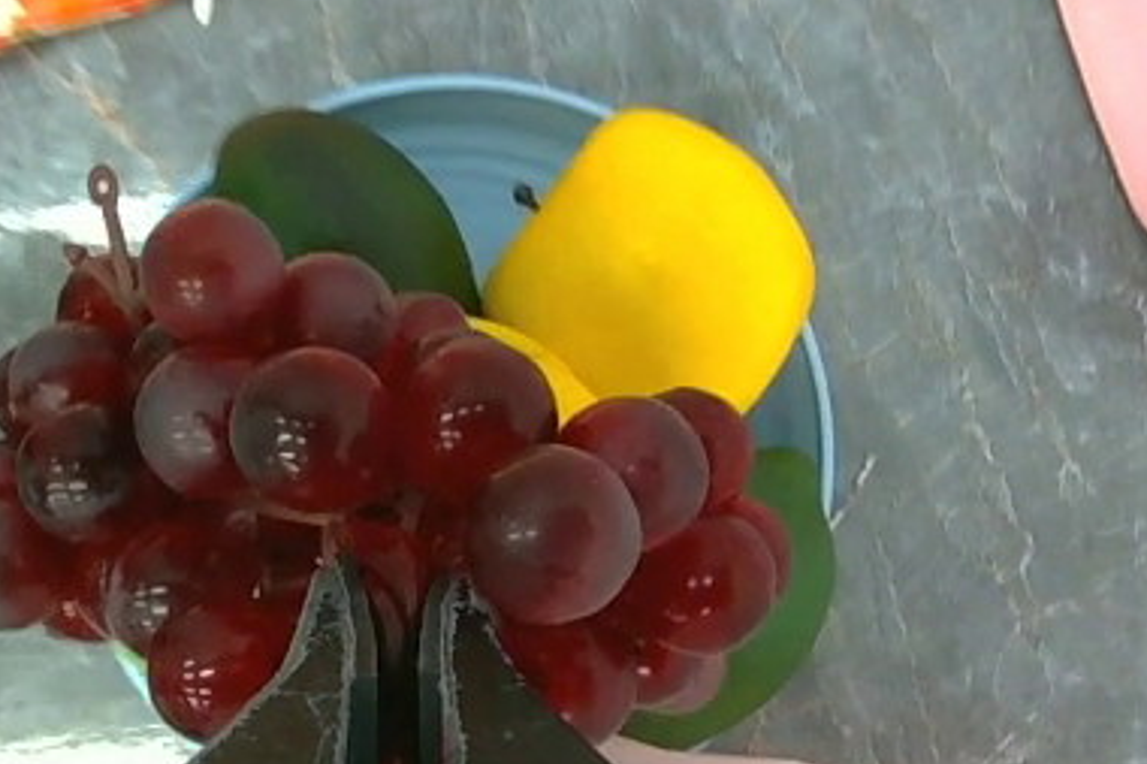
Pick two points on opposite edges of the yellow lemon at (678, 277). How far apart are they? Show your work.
True size ≈ 6.5 cm
Edges: (554, 188), (787, 356)
Apparent size = sqrt((787 - 554)^2 + (356 - 188)^2) = 287 px
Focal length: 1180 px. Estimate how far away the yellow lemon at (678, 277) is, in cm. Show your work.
Depth = focal length * true size / apparent size = 1180 * 6.5 / 287 = 26.7 cm
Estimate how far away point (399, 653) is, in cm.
11.8
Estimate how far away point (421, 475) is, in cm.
14.3
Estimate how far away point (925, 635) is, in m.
0.35
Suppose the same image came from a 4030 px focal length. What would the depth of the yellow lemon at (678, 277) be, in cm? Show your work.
Depth = focal length * true size / apparent size = 4030 * 6.5 / 287 = 91.3 cm
